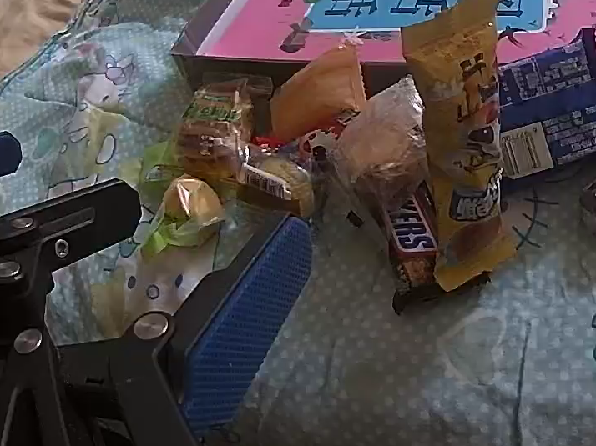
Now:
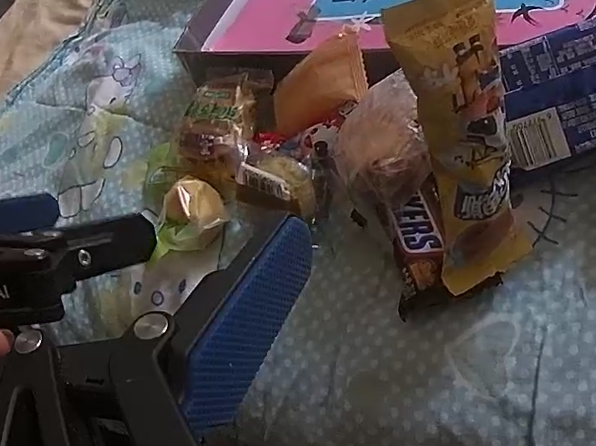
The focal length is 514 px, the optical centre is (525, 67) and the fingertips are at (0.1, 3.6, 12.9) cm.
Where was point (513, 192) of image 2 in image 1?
[502, 198]
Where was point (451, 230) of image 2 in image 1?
[445, 230]
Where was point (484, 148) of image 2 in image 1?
[481, 155]
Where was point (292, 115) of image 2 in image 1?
[289, 121]
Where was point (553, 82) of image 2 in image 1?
[539, 99]
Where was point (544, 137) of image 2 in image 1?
[530, 149]
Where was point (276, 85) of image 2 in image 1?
[274, 92]
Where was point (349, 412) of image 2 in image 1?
[345, 401]
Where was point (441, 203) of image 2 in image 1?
[436, 206]
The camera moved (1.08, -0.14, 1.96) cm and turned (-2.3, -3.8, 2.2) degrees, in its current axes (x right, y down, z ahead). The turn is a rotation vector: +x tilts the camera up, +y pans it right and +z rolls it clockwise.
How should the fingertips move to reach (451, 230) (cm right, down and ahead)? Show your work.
Same point in image 1: (445, 230)
Lens distortion: small
Without the rotation = (445, 230) rotated by (2.3, 3.8, -2.2) degrees = (486, 209)
Disparity in x = 486 − 451 = 35 px
Pixels from centre = 486 − 525 = -39 px
Depth = (focal length × move right − pixels from centre × move ahead) ÷ disparity = (514 × 1.08 − (-39) × 1.96) ÷ 35 = (555.12 − (-76.44)) ÷ 35 = 631.56 ÷ 35 = 18.0 cm
Right of the camera ≈ -2.7 cm
Down from the camera ≈ 6.0 cm
From the fingertips = (right, down, depth) − fingertips = (-2.7, 6.0, 18.0) − (0.1, 3.6, 12.9) = (-2.8, 2.4, 5.1) cm
Would the fingertips close on that exact spot? no
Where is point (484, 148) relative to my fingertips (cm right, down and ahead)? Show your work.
Same point in image 1: (481, 155)
Lens distortion: small
Without the rotation = (481, 155) rotated by (2.3, 3.8, -2.2) degrees = (518, 135)
Disparity in x = 518 − 484 = 34 px
Pixels from centre = 518 − 525 = -7 px
Depth = (focal length × move right − pixels from centre × move ahead) ÷ disparity = (514 × 1.08 − (-7) × 1.96) ÷ 34 = (555.12 − (-13.72)) ÷ 34 = 568.84 ÷ 34 = 16.7 cm
Right of the camera = (x − centre x) × depth ÷ focal length = (484 − 525) × 16.7 ÷ 514 = -1.3 cm
Down from the camera = (y − centre y) × depth ÷ focal length = (148 − 67) × 16.7 ÷ 514 = 2.6 cm
From the fingertips = (right, down, depth) − fingertips = (-1.3, 2.6, 16.7) − (0.1, 3.6, 12.9) = (-1.4, -1.0, 3.8) cm
Would the fingertips close on that exact spot? no
